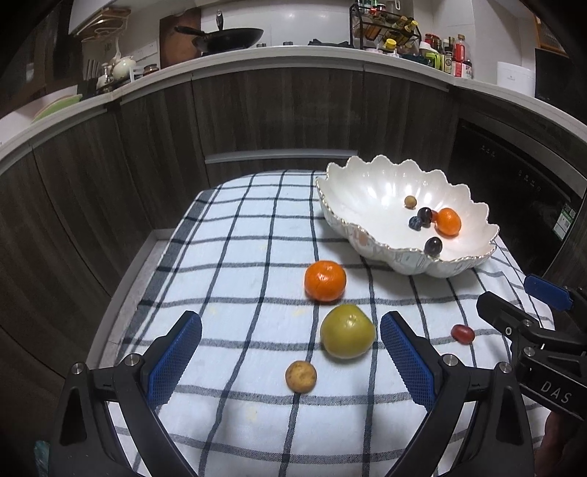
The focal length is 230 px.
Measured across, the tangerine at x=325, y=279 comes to 4.3 centimetres.
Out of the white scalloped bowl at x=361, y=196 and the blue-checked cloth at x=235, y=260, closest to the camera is the blue-checked cloth.
